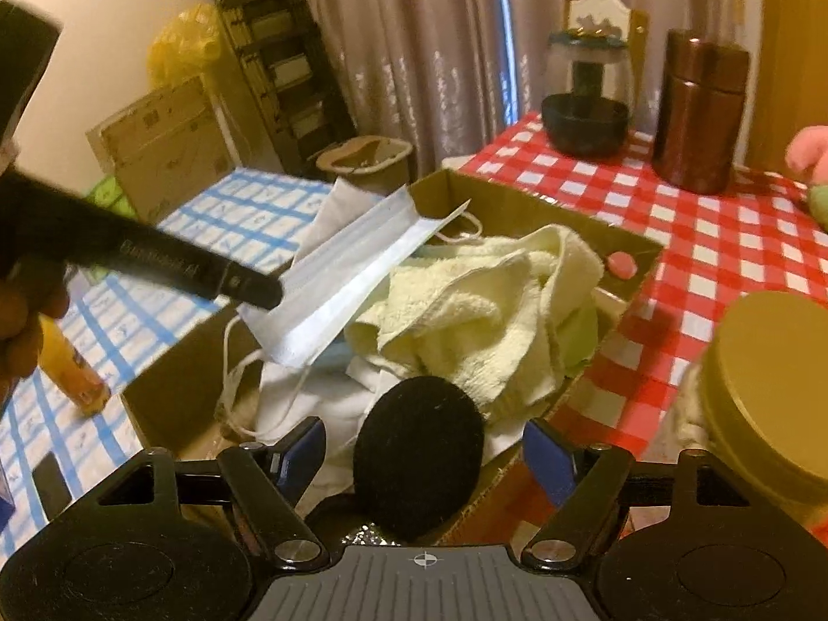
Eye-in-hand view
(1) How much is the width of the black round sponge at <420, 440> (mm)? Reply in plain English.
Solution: Just about 67 mm.
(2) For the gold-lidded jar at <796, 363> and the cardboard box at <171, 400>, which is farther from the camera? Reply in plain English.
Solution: The cardboard box is the more distant one.
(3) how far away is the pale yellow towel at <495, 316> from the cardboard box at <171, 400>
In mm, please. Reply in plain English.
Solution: Best guess: 222 mm.
